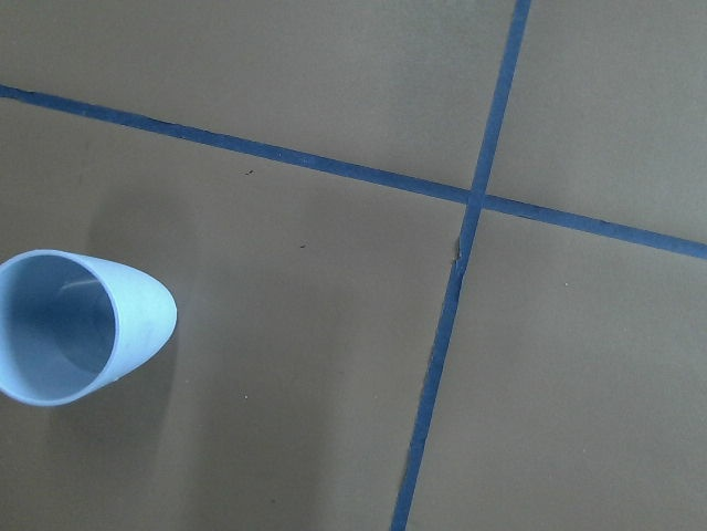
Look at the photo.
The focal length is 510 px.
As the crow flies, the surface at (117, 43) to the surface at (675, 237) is 42 cm.
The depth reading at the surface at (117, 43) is 37 cm.
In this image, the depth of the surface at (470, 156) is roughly 36 cm.
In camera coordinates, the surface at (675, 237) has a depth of 35 cm.
